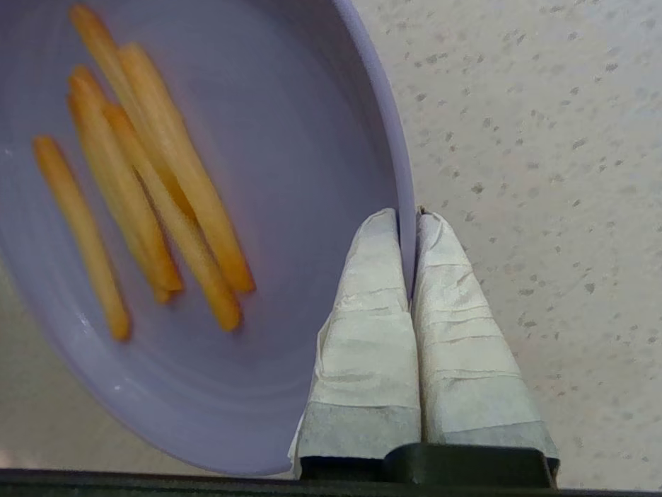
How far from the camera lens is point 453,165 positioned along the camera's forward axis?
0.172m

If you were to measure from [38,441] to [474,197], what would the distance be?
11.84 inches

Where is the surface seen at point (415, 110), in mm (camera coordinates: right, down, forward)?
(32, -51, 169)

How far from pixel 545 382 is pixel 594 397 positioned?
0.020 meters

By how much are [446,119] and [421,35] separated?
3.1cm

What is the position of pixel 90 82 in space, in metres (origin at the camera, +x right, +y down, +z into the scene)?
(-0.101, -0.070, 0.199)

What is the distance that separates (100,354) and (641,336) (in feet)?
0.758

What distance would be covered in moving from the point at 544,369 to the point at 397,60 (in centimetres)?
13.6

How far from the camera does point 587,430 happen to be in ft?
0.602

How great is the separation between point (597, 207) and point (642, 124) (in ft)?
0.103

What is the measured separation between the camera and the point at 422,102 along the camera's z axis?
0.167 metres

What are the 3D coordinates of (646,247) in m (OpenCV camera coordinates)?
(0.117, 0.000, 0.162)

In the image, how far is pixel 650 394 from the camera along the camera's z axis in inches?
6.89

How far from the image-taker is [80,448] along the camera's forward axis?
28.5 centimetres

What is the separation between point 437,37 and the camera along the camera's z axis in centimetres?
16.0

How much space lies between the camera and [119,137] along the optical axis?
0.195 meters

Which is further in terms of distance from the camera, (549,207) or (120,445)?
(120,445)

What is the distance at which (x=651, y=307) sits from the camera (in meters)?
0.166

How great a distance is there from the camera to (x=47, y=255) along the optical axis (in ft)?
0.718

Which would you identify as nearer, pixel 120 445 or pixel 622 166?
pixel 622 166

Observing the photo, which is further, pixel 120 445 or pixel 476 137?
pixel 120 445
